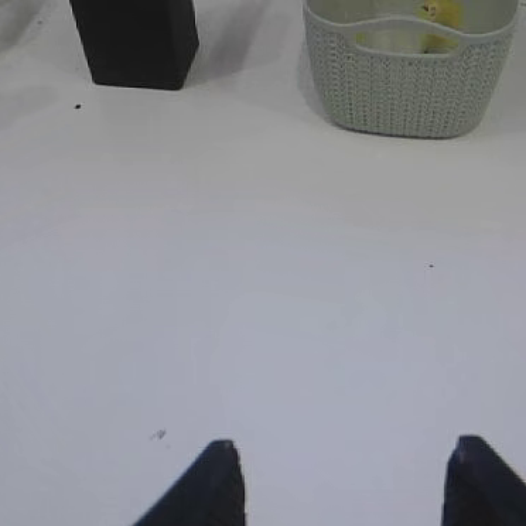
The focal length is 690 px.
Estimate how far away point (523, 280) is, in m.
0.44
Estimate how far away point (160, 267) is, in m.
0.44
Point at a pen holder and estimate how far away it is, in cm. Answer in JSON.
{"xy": [136, 40], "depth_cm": 53.7}
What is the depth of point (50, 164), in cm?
50.6
